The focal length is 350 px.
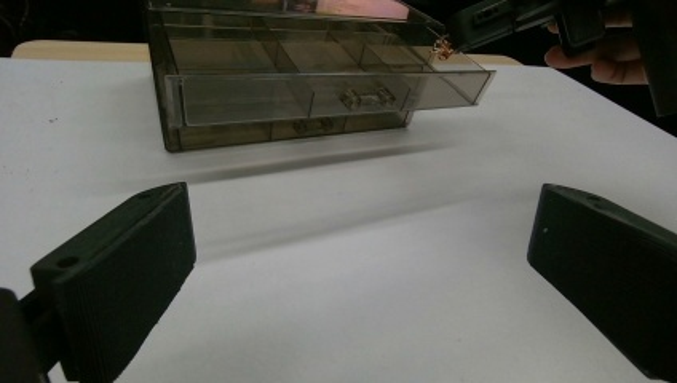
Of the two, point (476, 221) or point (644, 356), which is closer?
point (644, 356)

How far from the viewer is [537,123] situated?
45.0cm

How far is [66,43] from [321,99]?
372 mm

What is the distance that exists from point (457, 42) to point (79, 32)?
55.81 inches

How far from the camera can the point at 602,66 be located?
9.72 inches

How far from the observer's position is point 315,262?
0.22 meters

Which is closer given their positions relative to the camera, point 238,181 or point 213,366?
point 213,366

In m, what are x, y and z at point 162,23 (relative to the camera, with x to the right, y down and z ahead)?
(-0.111, -0.106, 0.216)

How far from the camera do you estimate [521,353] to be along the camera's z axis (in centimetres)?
20.5

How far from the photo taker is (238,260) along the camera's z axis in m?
0.21

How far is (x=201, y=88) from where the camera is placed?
18.0 centimetres

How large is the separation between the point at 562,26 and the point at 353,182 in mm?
181

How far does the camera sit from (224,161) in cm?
27.4

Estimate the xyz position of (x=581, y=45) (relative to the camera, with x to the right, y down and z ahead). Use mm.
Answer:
(163, -98, 230)

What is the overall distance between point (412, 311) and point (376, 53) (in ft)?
0.75

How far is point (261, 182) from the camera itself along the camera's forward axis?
0.27 metres

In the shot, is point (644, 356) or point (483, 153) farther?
point (483, 153)

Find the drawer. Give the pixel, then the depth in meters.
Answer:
(320, 90), 0.209 meters
